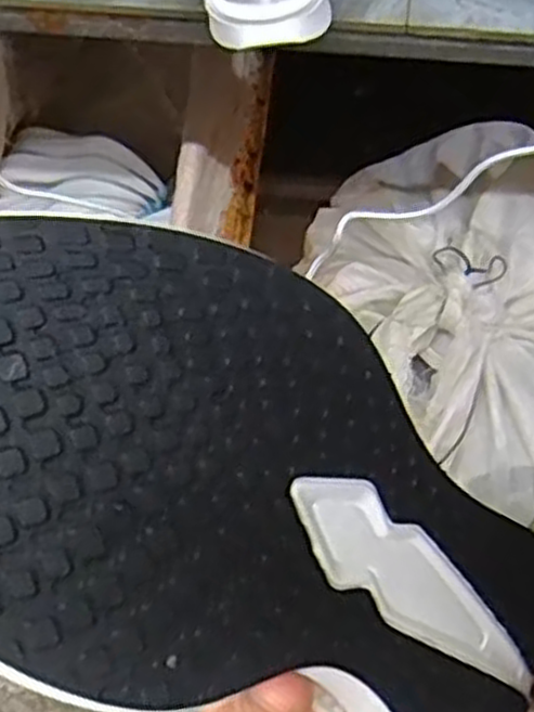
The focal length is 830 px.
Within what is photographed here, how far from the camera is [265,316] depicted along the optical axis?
0.23 m

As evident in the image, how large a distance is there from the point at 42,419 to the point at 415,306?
36.74 inches

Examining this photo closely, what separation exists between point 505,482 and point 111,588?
100.5 centimetres

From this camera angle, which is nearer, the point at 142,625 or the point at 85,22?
the point at 142,625

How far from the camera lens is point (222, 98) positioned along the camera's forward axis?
1154mm

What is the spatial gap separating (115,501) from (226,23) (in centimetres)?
43.9

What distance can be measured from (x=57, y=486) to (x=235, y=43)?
442 millimetres

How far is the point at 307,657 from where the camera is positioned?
0.23 m

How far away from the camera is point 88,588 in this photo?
19.5 centimetres

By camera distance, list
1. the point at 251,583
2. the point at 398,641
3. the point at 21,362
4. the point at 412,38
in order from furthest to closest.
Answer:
the point at 412,38 → the point at 398,641 → the point at 251,583 → the point at 21,362

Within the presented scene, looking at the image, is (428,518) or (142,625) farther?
(428,518)

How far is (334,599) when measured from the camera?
239mm

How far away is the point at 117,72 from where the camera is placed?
1.46 meters

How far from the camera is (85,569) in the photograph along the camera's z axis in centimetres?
19.6

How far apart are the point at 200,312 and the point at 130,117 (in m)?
1.40

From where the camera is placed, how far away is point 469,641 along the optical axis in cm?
28.3

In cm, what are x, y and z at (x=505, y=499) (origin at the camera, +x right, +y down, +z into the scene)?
(33.0, 19.7, 114.2)

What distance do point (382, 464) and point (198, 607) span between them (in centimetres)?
7.0

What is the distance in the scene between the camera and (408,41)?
1.991ft

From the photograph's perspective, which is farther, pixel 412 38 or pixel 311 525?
pixel 412 38

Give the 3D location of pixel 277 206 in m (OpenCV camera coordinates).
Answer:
(0.023, -0.293, 1.614)

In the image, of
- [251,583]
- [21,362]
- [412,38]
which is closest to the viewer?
[21,362]

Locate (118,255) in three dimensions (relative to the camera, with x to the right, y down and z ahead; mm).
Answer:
(-36, -25, 210)
